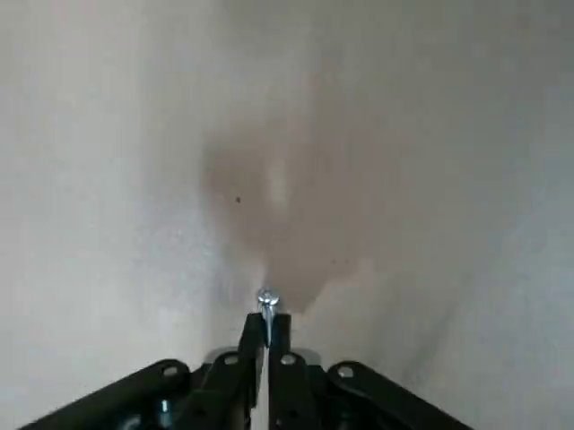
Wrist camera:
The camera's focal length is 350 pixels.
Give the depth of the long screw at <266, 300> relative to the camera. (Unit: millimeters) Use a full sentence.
The long screw at <266, 300> sits 172 millimetres from the camera.
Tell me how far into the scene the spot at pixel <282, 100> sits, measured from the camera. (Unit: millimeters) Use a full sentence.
In camera coordinates, the spot at pixel <282, 100> has a depth of 143 millimetres.
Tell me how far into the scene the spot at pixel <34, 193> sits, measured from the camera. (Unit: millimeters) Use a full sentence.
Relative to the camera, the spot at pixel <34, 193> sits at a depth of 164 millimetres.
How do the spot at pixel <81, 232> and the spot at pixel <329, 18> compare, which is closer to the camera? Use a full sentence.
Measured from the camera, the closer of the spot at pixel <81, 232> and the spot at pixel <329, 18> is the spot at pixel <329, 18>.
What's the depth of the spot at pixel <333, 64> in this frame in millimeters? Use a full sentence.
From the viewpoint of this photo, the spot at pixel <333, 64> is 138 millimetres away.
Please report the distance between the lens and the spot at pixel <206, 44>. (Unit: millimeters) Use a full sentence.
Looking through the camera, the spot at pixel <206, 44> is about 137 millimetres away.
